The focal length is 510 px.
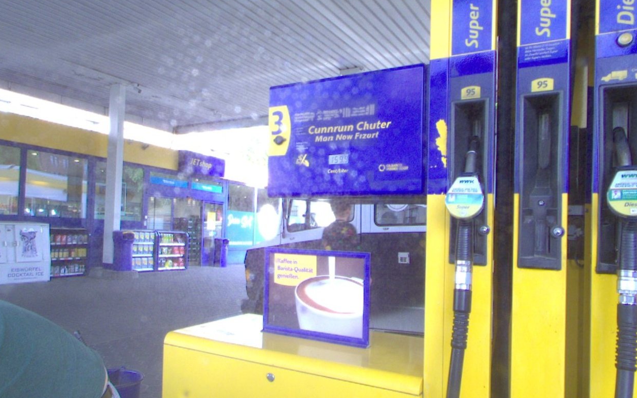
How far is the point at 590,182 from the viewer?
3.80 ft

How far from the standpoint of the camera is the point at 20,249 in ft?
31.5

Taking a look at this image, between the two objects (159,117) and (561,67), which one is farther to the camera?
(159,117)

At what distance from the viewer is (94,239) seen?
40.6 feet

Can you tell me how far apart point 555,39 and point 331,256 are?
3683 mm

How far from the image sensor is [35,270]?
989 cm

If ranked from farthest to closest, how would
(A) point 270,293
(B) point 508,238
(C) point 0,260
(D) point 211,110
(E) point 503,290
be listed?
(D) point 211,110 → (C) point 0,260 → (A) point 270,293 → (E) point 503,290 → (B) point 508,238

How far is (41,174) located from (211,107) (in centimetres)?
680

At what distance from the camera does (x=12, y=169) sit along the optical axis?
15302 mm

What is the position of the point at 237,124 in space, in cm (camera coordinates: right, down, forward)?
(-263, -229, 1620)

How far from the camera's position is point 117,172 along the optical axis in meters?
12.0

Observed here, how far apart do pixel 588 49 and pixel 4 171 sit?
17.5 meters

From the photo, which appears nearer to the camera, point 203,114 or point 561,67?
point 561,67

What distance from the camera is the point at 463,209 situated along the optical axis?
1.24 meters

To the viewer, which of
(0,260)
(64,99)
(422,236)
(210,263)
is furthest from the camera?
(210,263)

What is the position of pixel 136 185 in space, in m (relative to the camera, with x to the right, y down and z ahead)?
(-7.52, -0.54, 20.11)

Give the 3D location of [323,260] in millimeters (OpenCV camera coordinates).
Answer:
(35, 583, 5001)

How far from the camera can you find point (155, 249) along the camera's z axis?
13.7 m

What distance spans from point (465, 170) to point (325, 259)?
3591mm

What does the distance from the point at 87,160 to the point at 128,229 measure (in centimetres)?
199

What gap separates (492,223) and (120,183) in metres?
11.9

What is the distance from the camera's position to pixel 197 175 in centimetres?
1600
